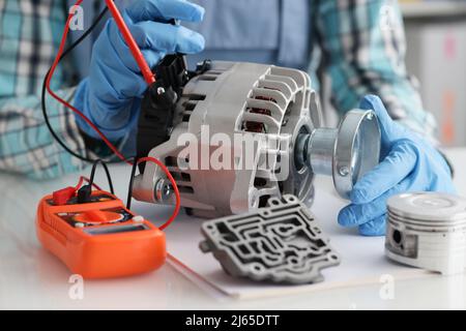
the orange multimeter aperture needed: 69 mm
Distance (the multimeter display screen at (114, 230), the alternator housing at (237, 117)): 150 mm
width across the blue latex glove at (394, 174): 107 mm
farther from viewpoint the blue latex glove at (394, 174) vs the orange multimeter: the blue latex glove
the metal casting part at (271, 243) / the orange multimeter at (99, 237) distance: 135 mm
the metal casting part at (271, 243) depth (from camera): 876 mm
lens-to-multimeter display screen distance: 901 mm
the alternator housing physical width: 143 mm
